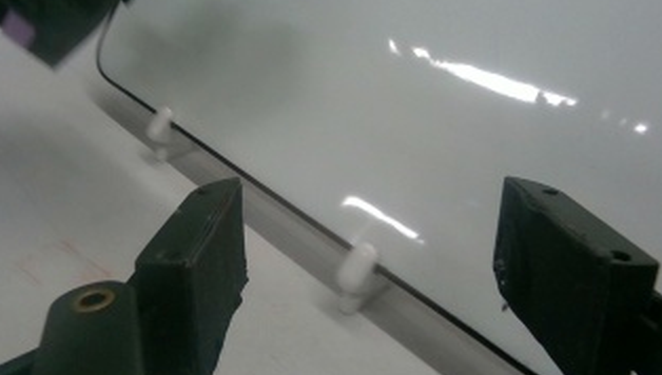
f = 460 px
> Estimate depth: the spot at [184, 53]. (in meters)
0.297 meters
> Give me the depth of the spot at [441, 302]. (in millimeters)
187 millimeters
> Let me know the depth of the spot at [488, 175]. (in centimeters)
18.5 centimeters
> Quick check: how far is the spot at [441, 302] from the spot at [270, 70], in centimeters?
15.2 centimeters
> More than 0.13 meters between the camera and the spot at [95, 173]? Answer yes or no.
yes
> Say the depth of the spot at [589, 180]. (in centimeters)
16.8 centimeters
